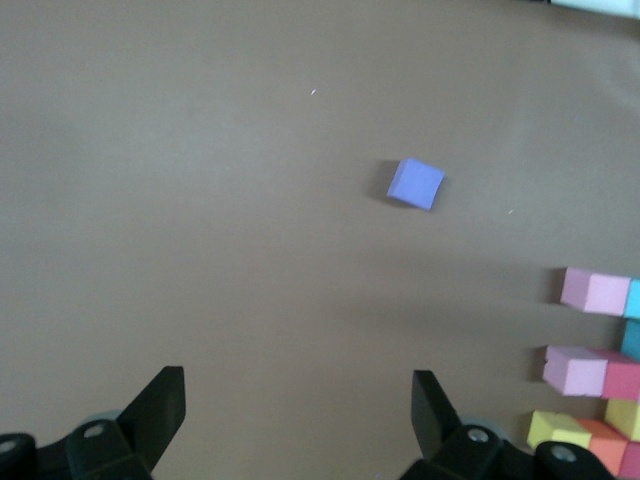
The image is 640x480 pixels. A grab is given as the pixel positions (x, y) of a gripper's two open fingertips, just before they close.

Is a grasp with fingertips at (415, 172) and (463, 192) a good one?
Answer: No

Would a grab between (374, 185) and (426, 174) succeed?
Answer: No

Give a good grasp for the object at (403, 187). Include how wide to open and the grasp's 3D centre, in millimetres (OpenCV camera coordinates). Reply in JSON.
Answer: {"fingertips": [[401, 158], [420, 213]], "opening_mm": 89, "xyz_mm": [135, -90, 598]}

